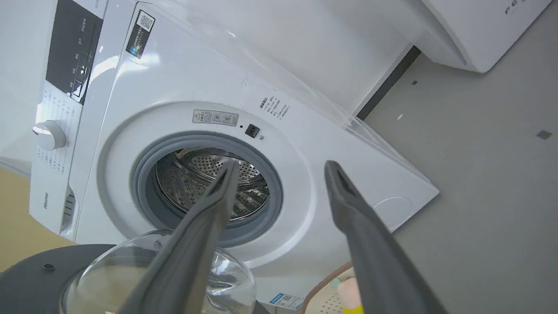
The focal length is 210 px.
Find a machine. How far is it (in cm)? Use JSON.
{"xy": [158, 110], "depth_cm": 38.6}
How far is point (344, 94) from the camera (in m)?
0.898
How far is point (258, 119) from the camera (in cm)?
40.2
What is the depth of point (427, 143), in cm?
62.4
